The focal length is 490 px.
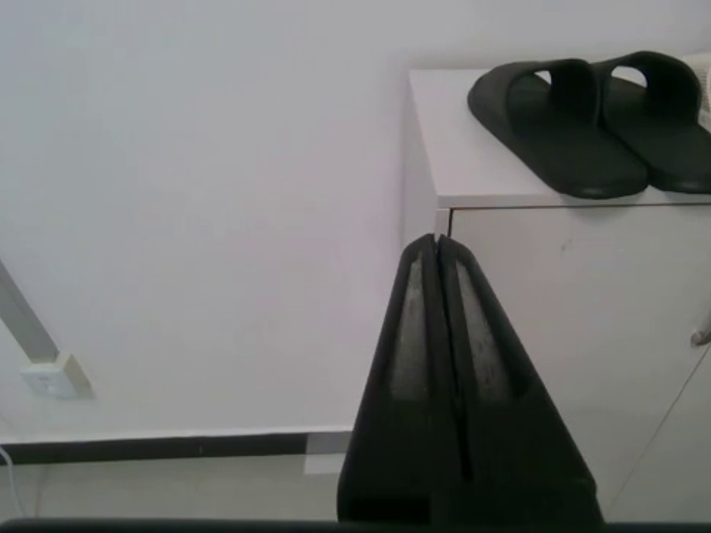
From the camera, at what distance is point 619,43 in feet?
1.544

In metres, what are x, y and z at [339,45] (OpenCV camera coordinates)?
(-0.015, -0.216, 0.470)

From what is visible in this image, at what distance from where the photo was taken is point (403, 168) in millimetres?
536

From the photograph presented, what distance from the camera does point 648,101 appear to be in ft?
1.146

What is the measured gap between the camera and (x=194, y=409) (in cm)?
80.3

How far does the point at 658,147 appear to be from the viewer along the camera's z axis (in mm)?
292

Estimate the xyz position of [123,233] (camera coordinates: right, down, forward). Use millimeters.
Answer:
(-276, -40, 594)

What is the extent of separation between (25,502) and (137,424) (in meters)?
0.228

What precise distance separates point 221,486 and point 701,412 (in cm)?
73.5

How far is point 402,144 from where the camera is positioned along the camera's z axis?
523 mm

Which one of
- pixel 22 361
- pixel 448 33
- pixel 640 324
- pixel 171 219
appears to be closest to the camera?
pixel 640 324

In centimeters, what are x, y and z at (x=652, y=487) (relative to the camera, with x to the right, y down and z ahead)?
(34.4, 25.8, 52.3)

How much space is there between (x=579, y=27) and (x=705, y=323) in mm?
311

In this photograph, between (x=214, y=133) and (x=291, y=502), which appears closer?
(x=214, y=133)

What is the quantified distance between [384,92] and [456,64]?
0.259 feet

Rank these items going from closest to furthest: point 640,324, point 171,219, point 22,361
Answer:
point 640,324 → point 171,219 → point 22,361

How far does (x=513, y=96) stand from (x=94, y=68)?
0.397 m

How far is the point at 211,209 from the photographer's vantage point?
0.575 metres

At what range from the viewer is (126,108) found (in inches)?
19.88

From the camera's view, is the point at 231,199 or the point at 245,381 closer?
the point at 231,199

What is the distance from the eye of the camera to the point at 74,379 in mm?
735

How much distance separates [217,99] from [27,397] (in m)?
0.592
